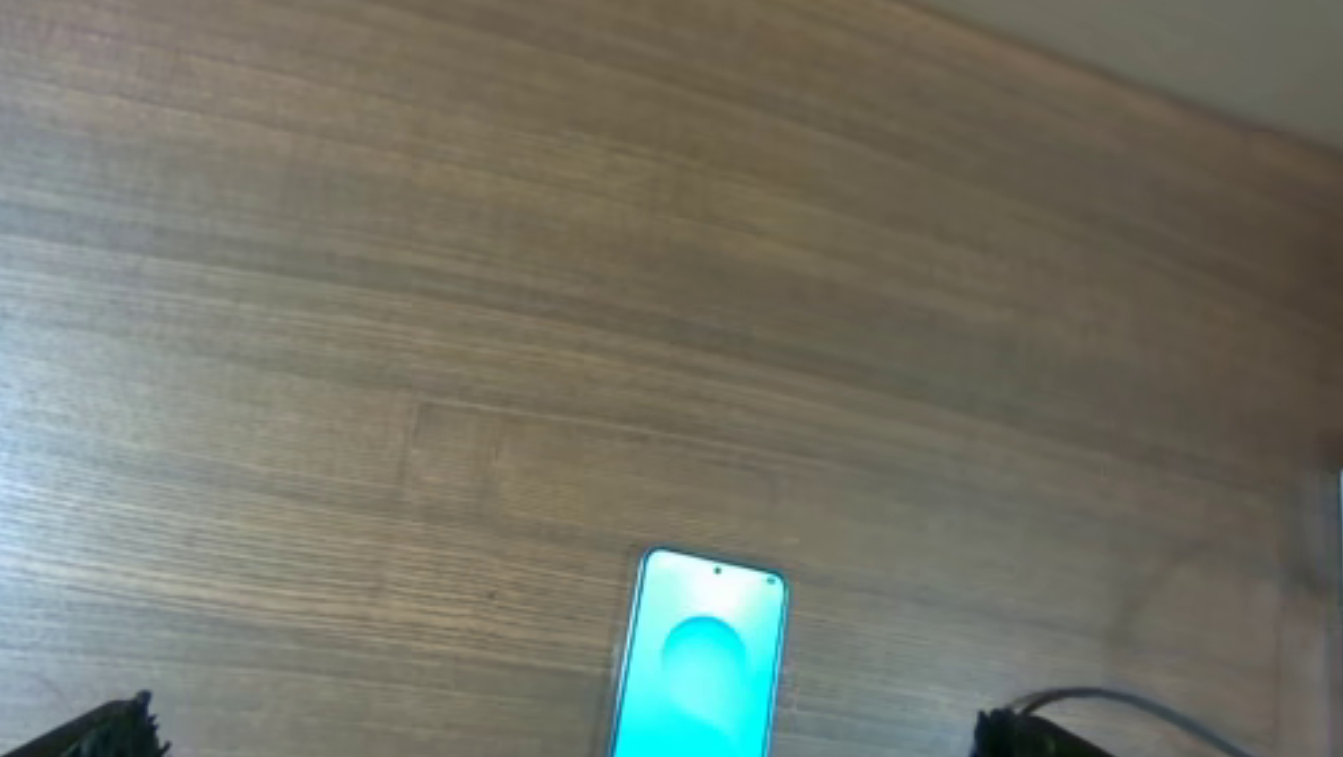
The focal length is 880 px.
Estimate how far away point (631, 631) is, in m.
0.378
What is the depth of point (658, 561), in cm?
38.4
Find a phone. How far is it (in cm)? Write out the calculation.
Position in the image: (701, 664)
Opposite edges: (614, 720), (769, 743)
Size in pixels = √((769 - 614)² + (743 - 720)²) = 157 px
Physical size ≈ 7.0 cm
Depth = focal length × physical size / size in pixels = 880 × 7.0 / 157 = 39.2 cm
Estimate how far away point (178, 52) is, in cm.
37.9
